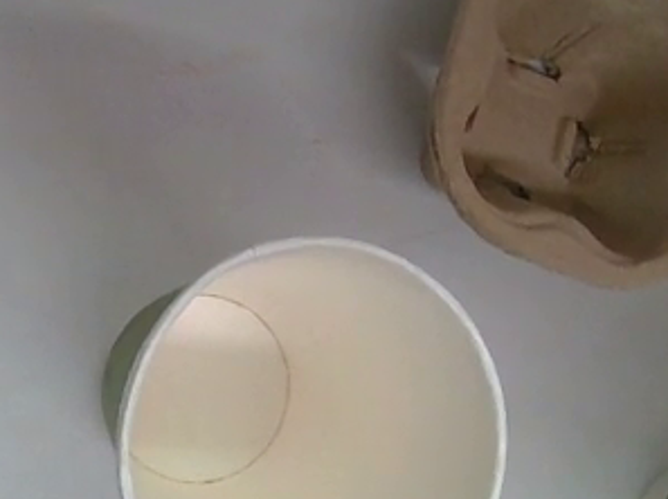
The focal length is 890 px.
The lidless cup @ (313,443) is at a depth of two hundred seventy-five millimetres.
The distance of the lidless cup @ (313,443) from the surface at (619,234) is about one hundred twenty-seven millimetres.
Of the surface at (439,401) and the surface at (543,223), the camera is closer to the surface at (439,401).
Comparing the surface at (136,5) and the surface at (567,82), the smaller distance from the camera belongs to the surface at (136,5).
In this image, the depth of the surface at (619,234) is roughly three hundred sixteen millimetres.
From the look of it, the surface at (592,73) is three hundred thirty-four millimetres from the camera.
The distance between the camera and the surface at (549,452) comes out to three hundred forty millimetres.
